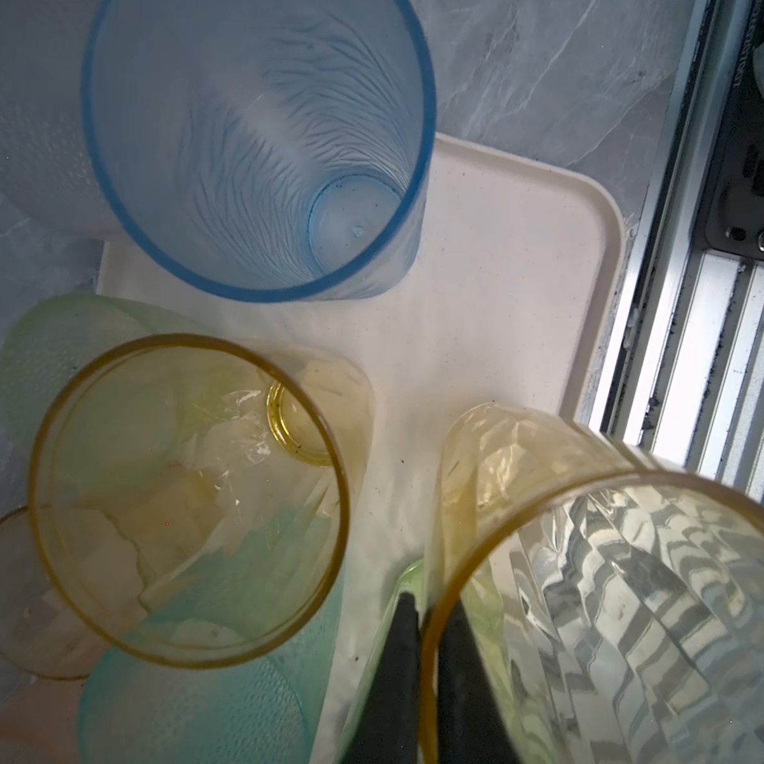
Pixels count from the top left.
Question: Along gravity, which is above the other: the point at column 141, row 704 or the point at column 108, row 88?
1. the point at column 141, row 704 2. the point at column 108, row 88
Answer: 2. the point at column 108, row 88

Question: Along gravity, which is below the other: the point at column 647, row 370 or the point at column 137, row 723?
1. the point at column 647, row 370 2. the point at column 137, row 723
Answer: 1. the point at column 647, row 370

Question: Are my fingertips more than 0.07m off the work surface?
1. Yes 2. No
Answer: 1. Yes

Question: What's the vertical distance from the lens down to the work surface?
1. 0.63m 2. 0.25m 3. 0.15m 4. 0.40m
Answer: 2. 0.25m

